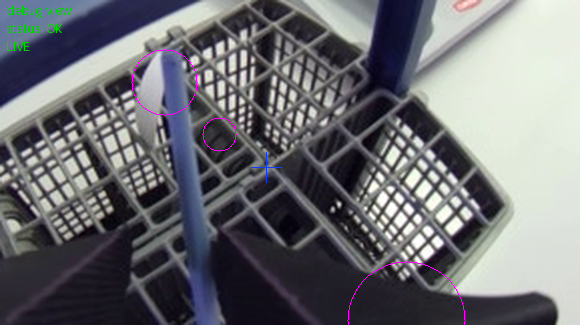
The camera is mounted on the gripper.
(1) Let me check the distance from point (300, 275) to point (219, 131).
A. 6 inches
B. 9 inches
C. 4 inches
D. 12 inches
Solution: C.
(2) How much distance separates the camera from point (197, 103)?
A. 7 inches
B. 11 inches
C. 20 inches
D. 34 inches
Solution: A.
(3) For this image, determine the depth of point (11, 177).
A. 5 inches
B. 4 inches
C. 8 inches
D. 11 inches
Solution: A.
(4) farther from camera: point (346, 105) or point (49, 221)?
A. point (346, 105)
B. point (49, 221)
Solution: A.
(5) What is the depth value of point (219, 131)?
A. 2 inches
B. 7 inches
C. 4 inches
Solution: B.
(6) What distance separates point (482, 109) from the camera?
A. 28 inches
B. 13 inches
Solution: B.
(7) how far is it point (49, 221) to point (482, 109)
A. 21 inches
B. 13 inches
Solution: B.
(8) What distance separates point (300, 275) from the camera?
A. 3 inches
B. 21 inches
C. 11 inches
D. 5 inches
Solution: A.
